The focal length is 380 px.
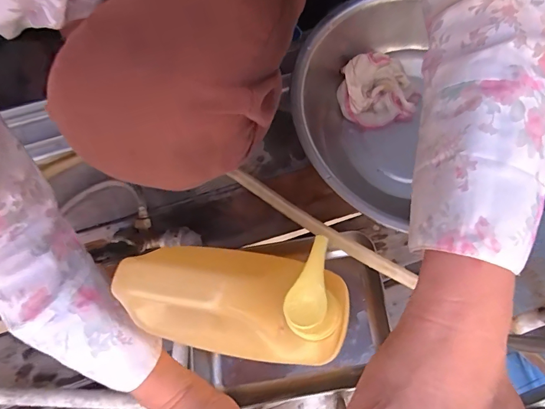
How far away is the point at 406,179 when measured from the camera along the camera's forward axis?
555 mm

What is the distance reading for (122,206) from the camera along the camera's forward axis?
2.073 feet

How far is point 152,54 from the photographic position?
0.224 m

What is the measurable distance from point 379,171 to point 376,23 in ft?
0.734

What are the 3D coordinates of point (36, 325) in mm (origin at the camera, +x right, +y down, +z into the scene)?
(-195, 101, 364)

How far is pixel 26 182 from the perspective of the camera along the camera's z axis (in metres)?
0.363

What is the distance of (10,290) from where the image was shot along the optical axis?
1.165 feet

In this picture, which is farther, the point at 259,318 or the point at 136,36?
the point at 259,318

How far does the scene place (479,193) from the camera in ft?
0.580

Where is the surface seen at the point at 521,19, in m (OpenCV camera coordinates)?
(0.138, -0.103, 0.192)

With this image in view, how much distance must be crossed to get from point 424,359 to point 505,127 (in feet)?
0.404

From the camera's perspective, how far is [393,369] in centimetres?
17.7

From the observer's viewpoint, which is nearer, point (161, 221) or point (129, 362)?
point (129, 362)

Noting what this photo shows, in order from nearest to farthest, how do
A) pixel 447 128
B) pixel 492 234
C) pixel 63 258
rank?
1. pixel 492 234
2. pixel 447 128
3. pixel 63 258

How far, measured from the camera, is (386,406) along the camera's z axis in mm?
170

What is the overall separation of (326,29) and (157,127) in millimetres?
394

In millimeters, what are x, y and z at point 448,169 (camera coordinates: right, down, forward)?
(94, -19, 193)

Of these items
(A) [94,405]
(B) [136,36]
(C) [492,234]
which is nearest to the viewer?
(C) [492,234]

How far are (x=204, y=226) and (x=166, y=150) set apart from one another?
37.2 cm

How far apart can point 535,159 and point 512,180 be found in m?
0.021

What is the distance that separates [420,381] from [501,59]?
0.170m

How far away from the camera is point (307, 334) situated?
0.280 m

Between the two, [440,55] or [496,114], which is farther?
[440,55]
